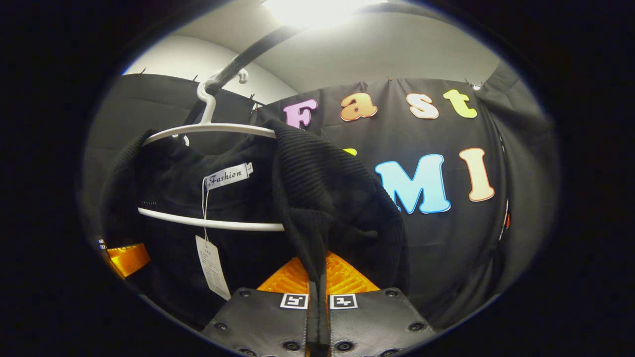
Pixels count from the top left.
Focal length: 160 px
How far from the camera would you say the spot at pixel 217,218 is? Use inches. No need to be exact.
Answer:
approx. 5 inches
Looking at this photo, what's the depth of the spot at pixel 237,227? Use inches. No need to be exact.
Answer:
approx. 5 inches
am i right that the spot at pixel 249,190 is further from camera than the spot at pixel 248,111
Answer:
no
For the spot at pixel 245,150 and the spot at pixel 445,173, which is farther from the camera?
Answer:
the spot at pixel 445,173
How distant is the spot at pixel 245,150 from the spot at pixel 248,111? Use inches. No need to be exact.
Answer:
approx. 54 inches
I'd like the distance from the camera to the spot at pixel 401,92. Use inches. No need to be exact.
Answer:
approx. 29 inches
